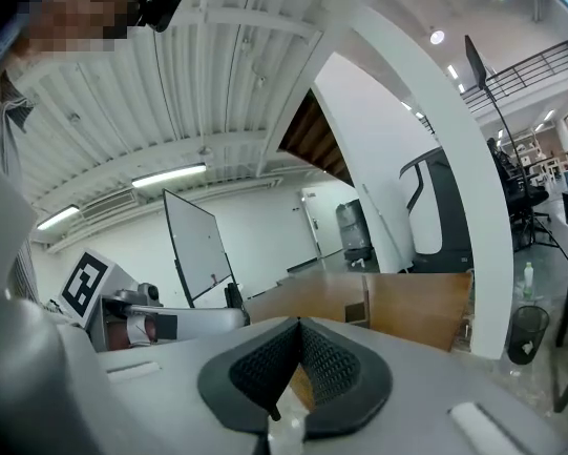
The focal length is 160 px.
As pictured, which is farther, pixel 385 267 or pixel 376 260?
pixel 376 260

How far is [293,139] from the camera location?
262.3 cm

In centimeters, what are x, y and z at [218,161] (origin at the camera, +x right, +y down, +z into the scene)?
(-128.1, -128.8, 291.6)

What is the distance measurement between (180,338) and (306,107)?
2.706 m

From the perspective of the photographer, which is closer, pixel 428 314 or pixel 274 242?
pixel 428 314

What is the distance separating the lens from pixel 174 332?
10.3cm

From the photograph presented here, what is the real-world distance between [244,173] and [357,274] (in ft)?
11.624

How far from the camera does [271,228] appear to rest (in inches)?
154.67

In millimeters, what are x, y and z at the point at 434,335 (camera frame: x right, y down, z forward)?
(317, 233, 209)

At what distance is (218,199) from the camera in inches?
144.78

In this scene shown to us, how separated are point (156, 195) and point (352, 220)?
4228mm

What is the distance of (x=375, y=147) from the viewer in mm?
1522

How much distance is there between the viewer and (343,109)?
59.34 inches

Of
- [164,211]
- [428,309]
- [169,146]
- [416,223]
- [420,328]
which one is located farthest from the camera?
[164,211]

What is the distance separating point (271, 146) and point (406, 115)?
9.360ft

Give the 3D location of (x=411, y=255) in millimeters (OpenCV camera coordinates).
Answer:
(1286, 282, 1306)

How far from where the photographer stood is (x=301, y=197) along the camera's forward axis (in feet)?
14.372

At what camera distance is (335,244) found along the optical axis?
4.390 meters

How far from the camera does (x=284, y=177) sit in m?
4.185

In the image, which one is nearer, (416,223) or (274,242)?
(416,223)

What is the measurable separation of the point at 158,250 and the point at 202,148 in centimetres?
244.3

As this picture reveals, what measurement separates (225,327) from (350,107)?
7.448 feet

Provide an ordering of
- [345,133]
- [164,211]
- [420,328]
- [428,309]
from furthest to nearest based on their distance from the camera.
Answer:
[164,211] > [345,133] > [428,309] > [420,328]
